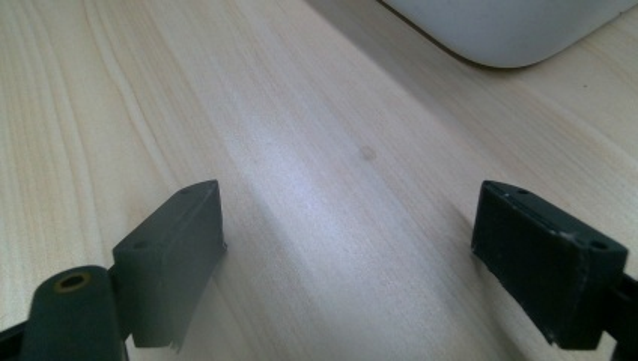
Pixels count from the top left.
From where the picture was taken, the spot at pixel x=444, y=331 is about 9 cm away.
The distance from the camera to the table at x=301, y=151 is 12 cm.
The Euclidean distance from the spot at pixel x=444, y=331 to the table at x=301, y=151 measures 7 cm.
